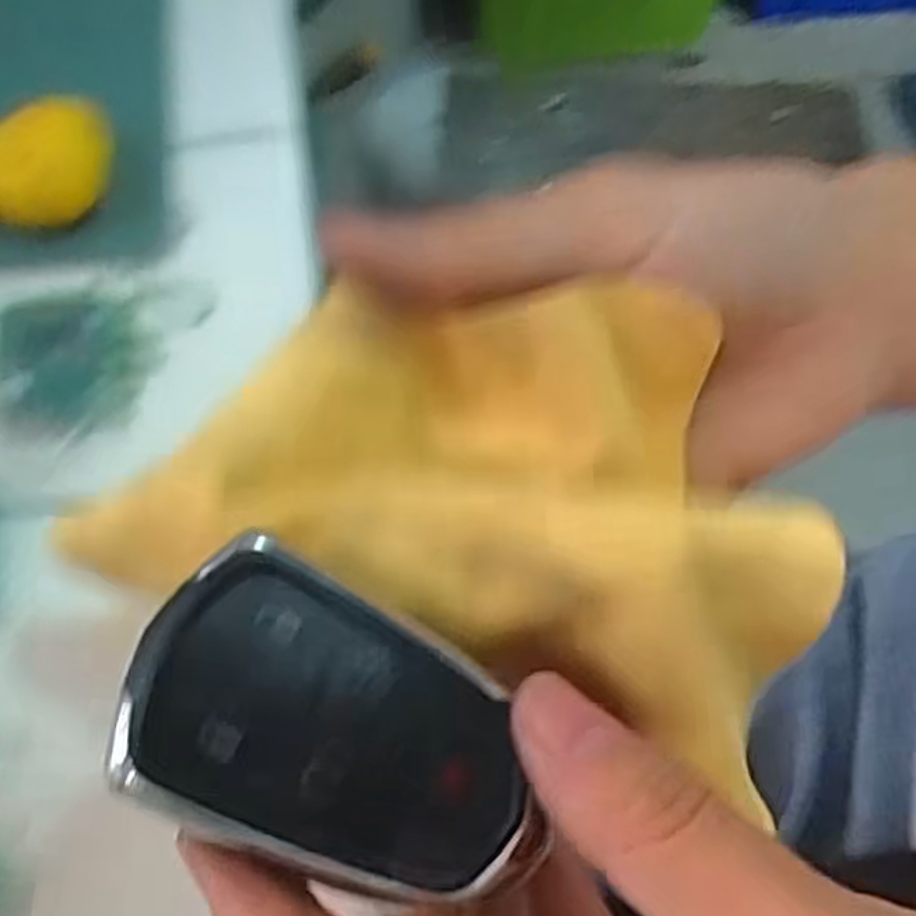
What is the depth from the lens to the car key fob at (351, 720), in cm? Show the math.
Opposite edges: (141, 635), (528, 871)
Physical span across the view ≈ 6.7 cm
Span in pixels = √((528 - 141)² + (871 - 635)²) = 453 px
Focal length ≈ 980 px
Depth = focal length · physical span / span in pixels = 980 · 6.7 / 453 = 14.5 cm
